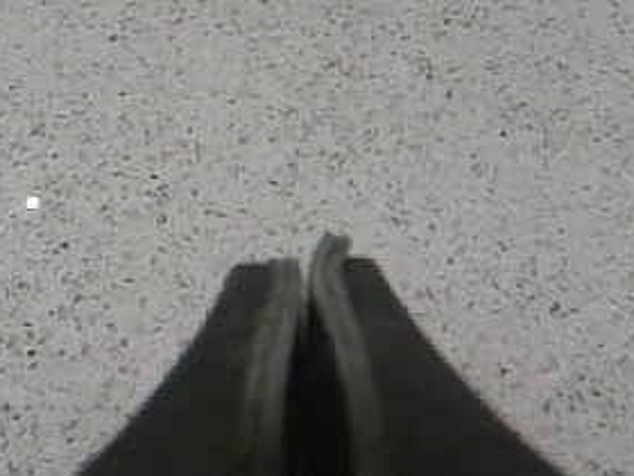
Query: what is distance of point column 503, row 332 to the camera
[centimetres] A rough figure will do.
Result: about 29 centimetres
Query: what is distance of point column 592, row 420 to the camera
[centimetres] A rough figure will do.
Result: about 28 centimetres
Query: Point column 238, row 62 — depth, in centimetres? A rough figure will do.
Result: about 33 centimetres
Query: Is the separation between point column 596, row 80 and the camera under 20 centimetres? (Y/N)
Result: N
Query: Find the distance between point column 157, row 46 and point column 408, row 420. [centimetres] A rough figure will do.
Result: about 26 centimetres
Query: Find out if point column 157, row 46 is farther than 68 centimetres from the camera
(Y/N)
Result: N
